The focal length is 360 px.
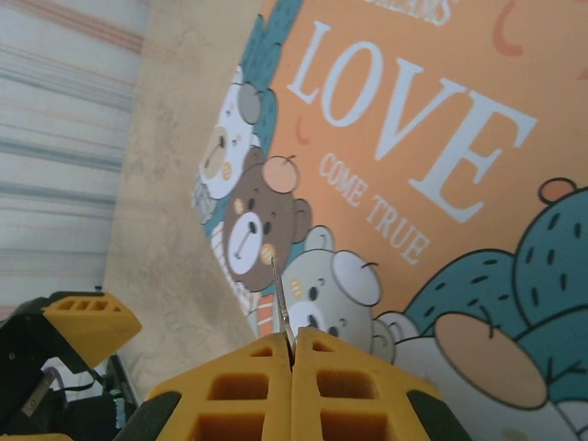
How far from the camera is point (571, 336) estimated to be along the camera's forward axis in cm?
6.0

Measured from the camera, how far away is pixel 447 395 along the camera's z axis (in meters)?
0.076

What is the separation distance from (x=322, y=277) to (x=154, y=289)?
1.252ft

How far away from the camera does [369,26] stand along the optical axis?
0.338ft

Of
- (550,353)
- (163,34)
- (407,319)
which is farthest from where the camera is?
(163,34)

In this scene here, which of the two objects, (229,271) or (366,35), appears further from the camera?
(229,271)

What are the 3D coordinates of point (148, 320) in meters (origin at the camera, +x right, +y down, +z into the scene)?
(-0.180, 0.128, 0.451)

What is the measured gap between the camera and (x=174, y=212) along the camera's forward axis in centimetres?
41.4

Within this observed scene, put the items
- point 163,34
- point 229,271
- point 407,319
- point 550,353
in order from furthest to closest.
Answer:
1. point 163,34
2. point 229,271
3. point 407,319
4. point 550,353

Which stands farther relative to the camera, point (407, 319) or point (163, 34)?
point (163, 34)

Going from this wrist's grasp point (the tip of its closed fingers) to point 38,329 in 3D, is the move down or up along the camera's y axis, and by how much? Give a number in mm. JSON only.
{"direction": "down", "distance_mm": 44}

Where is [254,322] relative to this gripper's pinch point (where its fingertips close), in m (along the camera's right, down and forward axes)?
(-0.015, 0.005, 0.041)

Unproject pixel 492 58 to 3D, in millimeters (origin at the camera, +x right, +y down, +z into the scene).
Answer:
(42, -33, 75)

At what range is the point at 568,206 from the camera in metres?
0.062

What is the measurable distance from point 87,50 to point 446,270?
0.727 metres

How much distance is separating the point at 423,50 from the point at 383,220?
43 mm

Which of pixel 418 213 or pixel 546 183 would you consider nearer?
pixel 546 183

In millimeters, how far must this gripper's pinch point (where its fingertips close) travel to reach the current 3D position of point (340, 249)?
30

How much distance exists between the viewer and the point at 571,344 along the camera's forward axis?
0.060 metres

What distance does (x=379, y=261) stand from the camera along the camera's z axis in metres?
0.093

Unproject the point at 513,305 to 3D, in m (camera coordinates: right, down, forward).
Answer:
(0.042, 0.016, 0.068)

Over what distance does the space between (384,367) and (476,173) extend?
0.145ft

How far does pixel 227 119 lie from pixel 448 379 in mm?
137

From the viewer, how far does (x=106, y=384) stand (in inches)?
20.55

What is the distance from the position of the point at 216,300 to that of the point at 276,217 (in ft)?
0.675

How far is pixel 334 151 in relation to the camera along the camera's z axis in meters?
0.110

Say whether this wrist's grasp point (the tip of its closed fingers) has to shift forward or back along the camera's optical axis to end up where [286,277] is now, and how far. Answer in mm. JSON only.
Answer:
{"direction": "forward", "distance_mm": 29}
